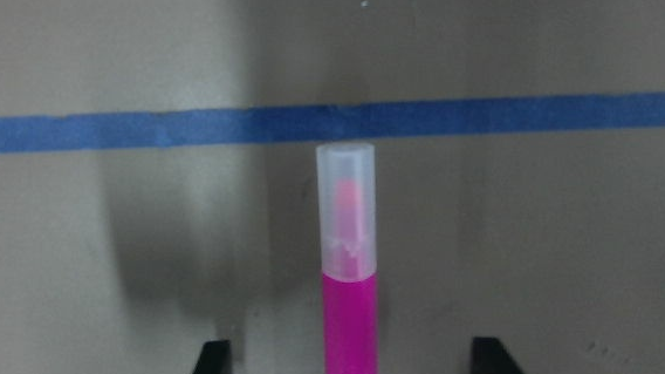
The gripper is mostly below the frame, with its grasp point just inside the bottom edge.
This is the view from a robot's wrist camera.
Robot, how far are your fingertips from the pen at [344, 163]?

6.1 centimetres

